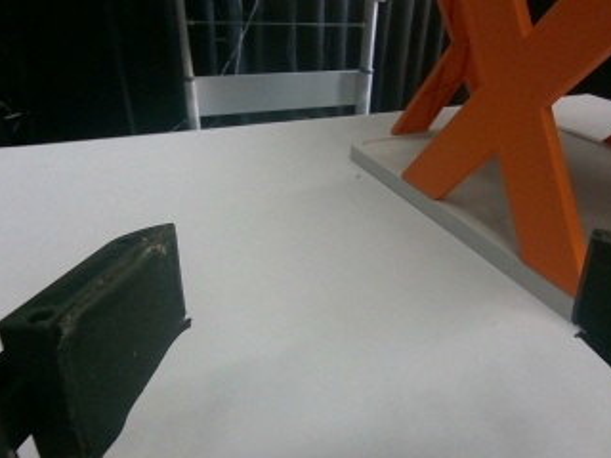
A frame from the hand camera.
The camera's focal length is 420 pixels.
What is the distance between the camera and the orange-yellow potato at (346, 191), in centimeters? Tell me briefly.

I can't find the orange-yellow potato in this picture.

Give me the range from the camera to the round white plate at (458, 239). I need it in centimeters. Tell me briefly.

There isn't a round white plate in this view.

